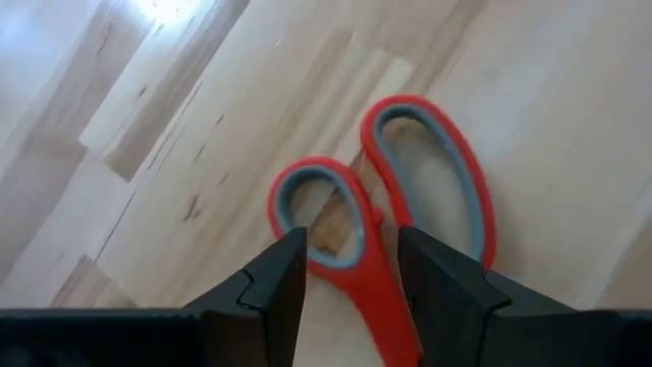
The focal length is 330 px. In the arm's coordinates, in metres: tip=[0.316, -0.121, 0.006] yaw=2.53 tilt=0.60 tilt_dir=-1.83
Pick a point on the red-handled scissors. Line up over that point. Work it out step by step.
Red-handled scissors: pixel (359, 273)
Spot straight below the gripper: (364, 245)
Offset right in the image ~ -0.001 m
Offset up in the image ~ -0.011 m
Image right, in the arm's axes = (cos(yaw), sin(yaw)) = (cos(2.53), sin(2.53)) = (-0.819, 0.574)
Image up, in the arm's axes = (-sin(yaw), cos(yaw)) = (-0.574, -0.819)
Move = offset right * image right + offset up * image up = -0.001 * (-0.819, 0.574) + (-0.011) * (-0.574, -0.819) = (0.007, 0.008) m
Target = tip + move = (0.316, -0.121) + (0.007, 0.008) = (0.323, -0.113) m
Distance to move = sqrt(0.007**2 + 0.008**2) = 0.011 m
Lined up before the move (within 0.02 m)? 0.011 < 0.02, so yes
